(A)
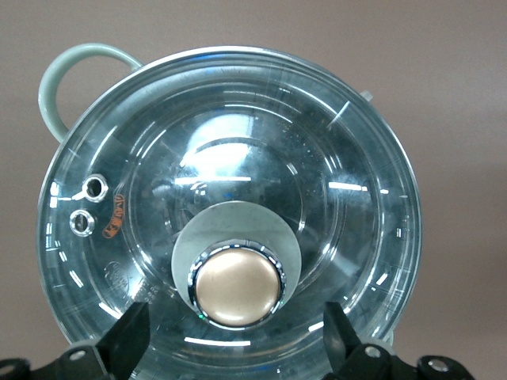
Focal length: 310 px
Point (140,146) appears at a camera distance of 21.1 cm.
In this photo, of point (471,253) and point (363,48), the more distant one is point (471,253).
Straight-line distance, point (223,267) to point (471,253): 36.0 cm.
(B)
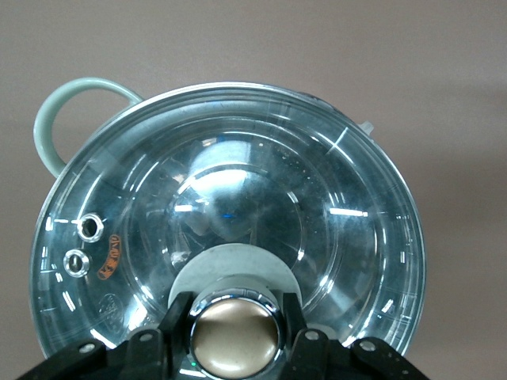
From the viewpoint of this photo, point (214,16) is 29.5 cm away.
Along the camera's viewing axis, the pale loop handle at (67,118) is 29.6 cm out.
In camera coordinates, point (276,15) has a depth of 30.1 cm.
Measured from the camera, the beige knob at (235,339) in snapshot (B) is 13.2 cm away.
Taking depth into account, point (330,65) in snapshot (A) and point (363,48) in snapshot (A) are 3.9 cm apart.
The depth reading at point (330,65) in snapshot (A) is 31.7 cm.
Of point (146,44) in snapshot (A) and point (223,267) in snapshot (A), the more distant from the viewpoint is point (146,44) in snapshot (A).
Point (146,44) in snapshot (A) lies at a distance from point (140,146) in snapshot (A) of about 14.5 cm.
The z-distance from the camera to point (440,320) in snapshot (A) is 37.9 cm.
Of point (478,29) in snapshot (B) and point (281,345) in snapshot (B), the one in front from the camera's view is point (281,345) in snapshot (B).
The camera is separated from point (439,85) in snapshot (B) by 32.6 cm.
